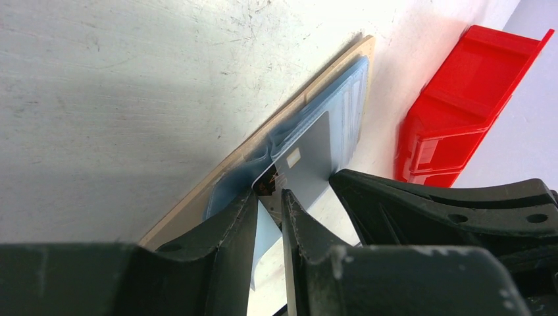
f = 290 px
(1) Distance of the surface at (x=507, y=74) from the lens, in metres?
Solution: 0.309 metres.
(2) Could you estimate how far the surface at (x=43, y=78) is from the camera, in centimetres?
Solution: 6.4 centimetres.
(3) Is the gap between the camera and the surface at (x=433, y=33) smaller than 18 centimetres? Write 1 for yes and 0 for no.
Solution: 0
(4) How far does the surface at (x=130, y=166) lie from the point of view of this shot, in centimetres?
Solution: 9.3 centimetres.
